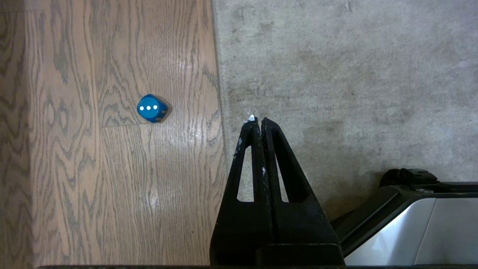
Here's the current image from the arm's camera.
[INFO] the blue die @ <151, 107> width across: 2.3 in.
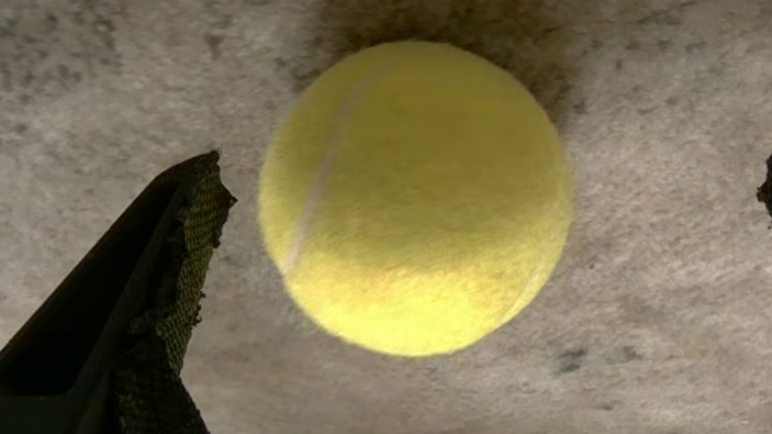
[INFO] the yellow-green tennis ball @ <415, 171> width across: 2.4 in.
